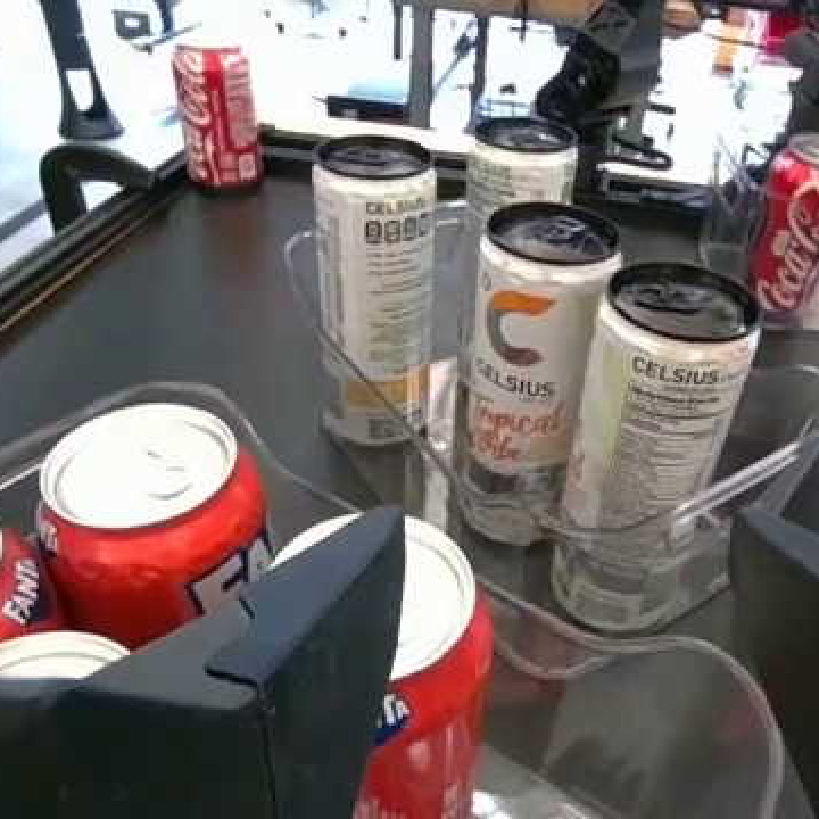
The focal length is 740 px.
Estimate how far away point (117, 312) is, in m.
0.518
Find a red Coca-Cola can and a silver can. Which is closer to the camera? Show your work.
Red Coca-Cola can: pixel (815, 180), depth ≈ 50.0 cm
Silver can: pixel (374, 180), depth ≈ 32.5 cm
Comparison: 32.5 < 50.0
Closer: silver can
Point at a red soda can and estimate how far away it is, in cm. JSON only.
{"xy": [431, 720], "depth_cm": 18.2}
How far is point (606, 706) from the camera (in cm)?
30.9
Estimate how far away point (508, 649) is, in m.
0.323
